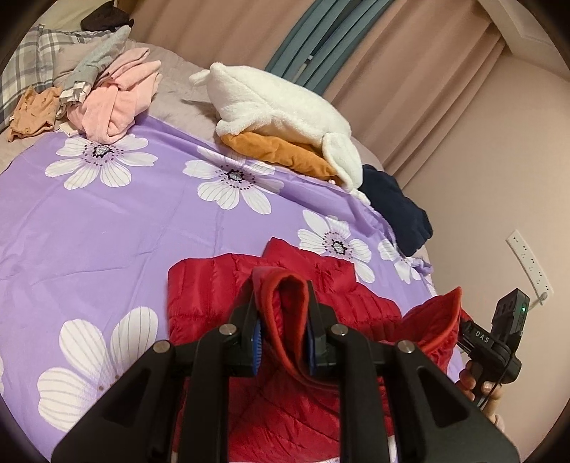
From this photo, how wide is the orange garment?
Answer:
Approximately 60 mm.
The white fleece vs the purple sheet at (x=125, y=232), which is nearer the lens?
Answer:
The purple sheet is the nearer one.
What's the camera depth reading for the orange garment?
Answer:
466 mm or so.
